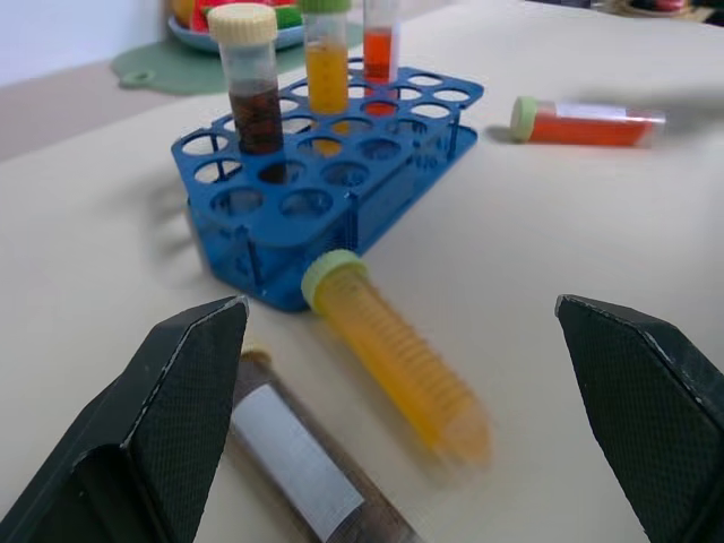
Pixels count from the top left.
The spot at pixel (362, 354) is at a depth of 19.8 cm.
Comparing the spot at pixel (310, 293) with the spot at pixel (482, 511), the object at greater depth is the spot at pixel (310, 293).
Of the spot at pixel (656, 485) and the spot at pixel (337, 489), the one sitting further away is the spot at pixel (337, 489).
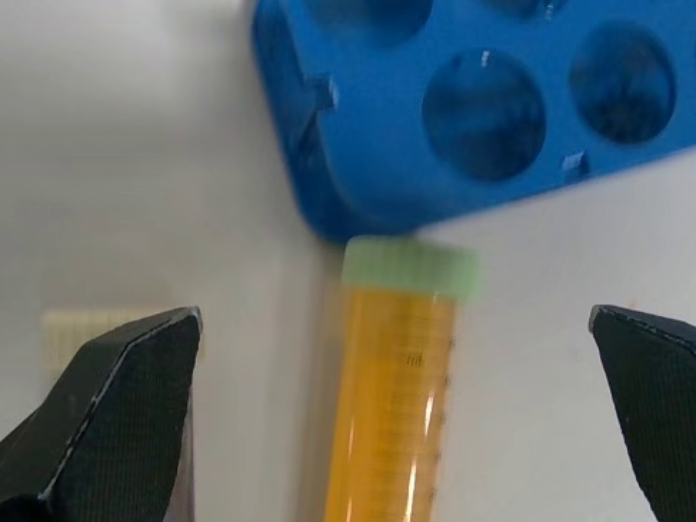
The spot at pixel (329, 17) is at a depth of 12.5 cm.
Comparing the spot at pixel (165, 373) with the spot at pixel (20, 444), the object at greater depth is the spot at pixel (165, 373).
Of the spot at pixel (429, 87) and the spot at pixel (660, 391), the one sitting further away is the spot at pixel (429, 87).
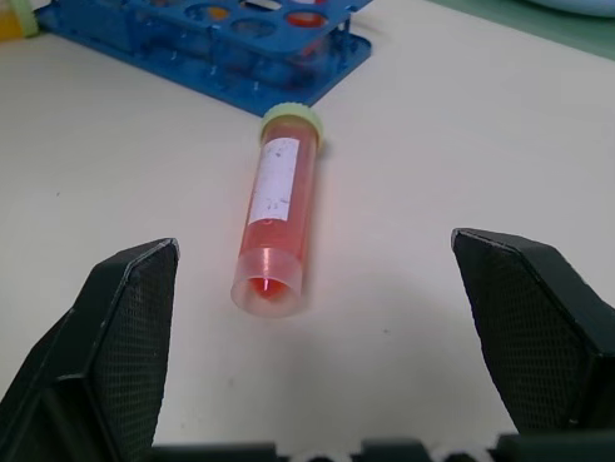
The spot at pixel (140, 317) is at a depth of 7.7 cm.
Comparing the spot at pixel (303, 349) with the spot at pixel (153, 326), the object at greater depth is the spot at pixel (303, 349).
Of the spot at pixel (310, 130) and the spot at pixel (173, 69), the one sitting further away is the spot at pixel (173, 69).
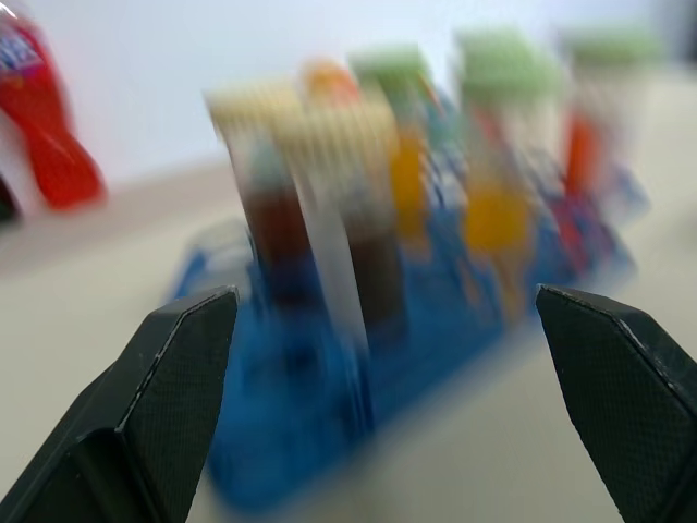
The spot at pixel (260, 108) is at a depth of 15.3 cm.
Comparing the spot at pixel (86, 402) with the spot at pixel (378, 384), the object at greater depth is the spot at pixel (378, 384).
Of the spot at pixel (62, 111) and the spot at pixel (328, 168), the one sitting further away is the spot at pixel (62, 111).
